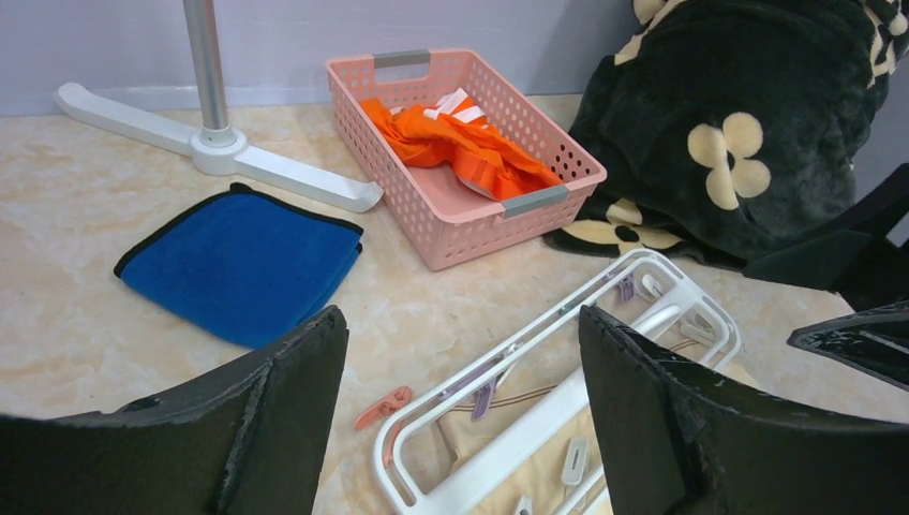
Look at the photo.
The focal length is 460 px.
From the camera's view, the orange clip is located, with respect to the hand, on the left.
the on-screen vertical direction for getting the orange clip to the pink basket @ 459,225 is up
